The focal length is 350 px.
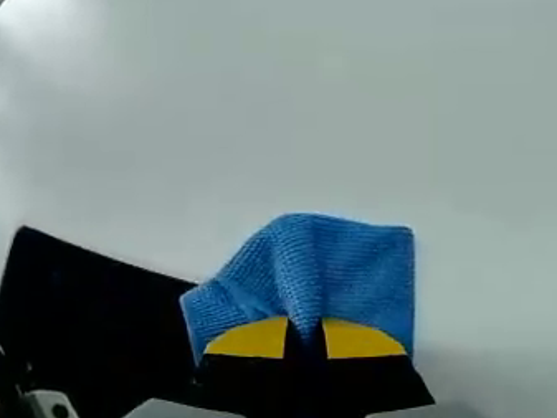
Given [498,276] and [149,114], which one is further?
[149,114]

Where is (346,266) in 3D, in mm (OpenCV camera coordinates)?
(23, 20, 115)

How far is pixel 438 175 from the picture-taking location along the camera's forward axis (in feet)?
0.48

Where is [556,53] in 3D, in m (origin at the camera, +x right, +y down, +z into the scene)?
(0.171, -0.088, 0.146)

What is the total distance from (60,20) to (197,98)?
0.30 metres

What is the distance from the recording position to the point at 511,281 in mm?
121

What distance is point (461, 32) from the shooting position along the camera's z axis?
0.550ft

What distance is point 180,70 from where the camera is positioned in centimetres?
21.2

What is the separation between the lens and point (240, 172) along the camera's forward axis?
17.2 centimetres

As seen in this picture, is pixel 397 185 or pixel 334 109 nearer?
pixel 397 185

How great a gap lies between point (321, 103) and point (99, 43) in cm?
22.6

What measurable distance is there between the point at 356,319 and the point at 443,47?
0.511ft

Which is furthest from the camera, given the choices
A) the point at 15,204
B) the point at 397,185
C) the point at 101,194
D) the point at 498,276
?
the point at 15,204

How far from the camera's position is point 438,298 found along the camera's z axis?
128 mm

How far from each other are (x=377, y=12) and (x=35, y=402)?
328 mm

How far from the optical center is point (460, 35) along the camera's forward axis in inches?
6.59

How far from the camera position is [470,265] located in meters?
0.13

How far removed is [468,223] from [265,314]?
0.09 metres

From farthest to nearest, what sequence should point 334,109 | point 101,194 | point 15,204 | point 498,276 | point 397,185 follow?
point 15,204 → point 101,194 → point 334,109 → point 397,185 → point 498,276

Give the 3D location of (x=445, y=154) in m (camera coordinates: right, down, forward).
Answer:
(0.078, -0.024, 0.148)

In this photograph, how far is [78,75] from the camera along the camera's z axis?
0.822 feet

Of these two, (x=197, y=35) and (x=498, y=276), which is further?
(x=197, y=35)

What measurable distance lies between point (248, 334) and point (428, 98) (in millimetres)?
140
